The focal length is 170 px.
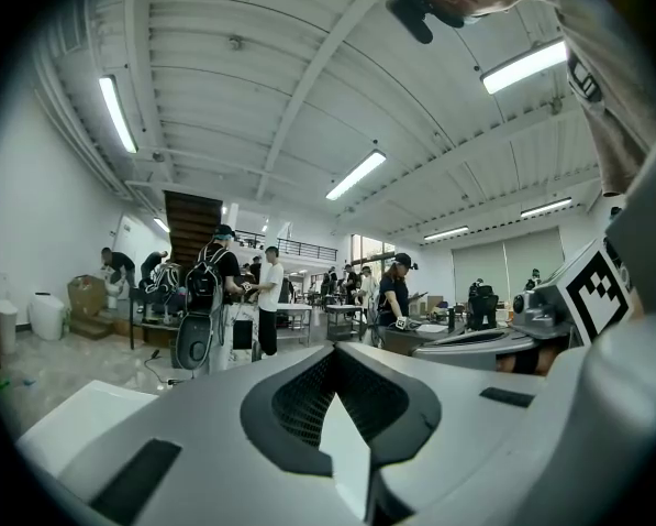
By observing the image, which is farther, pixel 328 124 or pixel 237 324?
pixel 237 324

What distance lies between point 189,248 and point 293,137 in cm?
361.9

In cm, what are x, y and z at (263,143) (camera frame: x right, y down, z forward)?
(-86.1, -154.8, 180.0)

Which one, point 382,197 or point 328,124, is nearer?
point 328,124

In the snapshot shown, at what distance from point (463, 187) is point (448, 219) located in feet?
3.762

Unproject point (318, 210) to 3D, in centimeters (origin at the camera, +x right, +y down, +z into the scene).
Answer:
(-22.9, -117.9, 362.0)

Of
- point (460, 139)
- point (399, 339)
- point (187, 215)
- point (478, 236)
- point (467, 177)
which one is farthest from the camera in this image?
point (478, 236)

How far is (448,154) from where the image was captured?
1590 millimetres

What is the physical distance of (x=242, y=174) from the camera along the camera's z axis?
2.413 meters

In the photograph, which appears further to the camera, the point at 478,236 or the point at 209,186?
the point at 478,236

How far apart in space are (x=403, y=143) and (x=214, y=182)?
307.4 cm

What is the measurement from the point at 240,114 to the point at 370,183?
211.4cm

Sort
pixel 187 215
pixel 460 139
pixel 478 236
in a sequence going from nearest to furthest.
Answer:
pixel 460 139 → pixel 187 215 → pixel 478 236

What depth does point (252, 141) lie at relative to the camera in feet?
5.750

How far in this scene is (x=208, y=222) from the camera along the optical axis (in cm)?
314.8

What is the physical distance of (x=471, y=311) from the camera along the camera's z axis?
2417mm

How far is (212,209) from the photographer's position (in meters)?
2.975

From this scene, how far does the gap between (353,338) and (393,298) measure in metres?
2.476

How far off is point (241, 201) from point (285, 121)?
191.7 centimetres

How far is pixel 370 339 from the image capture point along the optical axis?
63.66 inches

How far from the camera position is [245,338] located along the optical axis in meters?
2.088

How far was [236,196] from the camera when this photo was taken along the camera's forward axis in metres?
2.673

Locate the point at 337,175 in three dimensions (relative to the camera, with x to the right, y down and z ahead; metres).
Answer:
(0.149, -1.391, 2.430)
